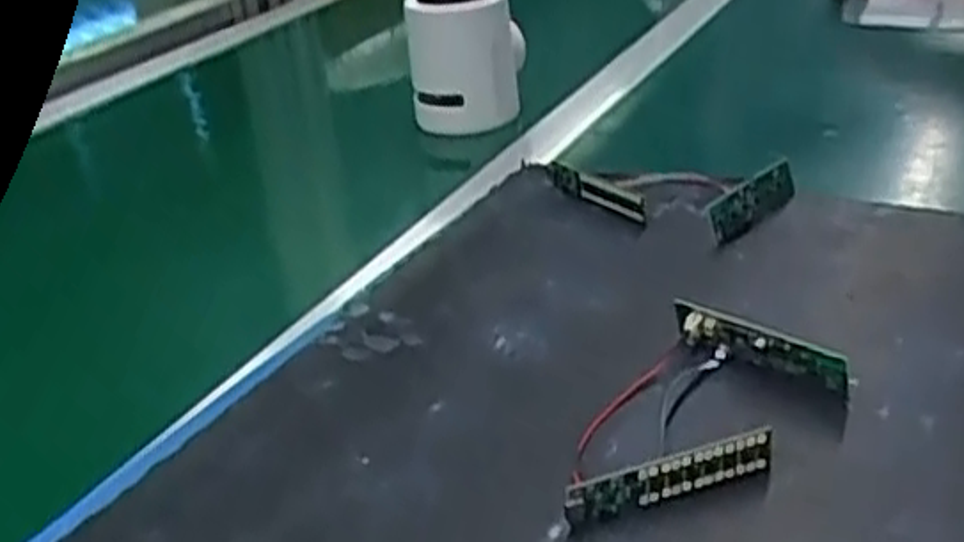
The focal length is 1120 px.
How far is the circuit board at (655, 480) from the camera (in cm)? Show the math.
Edge pixels: (563, 508), (771, 446)
Real span ≈ 7.9 cm
Span in pixels = √((771 - 563)² + (508 - 446)²) = 217 px
Distance = focal length · real span / span in pixels = 1120 · 7.9 / 217 = 40.8 cm
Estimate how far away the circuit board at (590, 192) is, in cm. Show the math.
Edge pixels: (546, 169), (646, 212)
Real span ≈ 6.2 cm
Span in pixels = √((646 - 546)² + (212 - 169)²) = 109 px
Distance = focal length · real span / span in pixels = 1120 · 6.2 / 109 = 63.7 cm
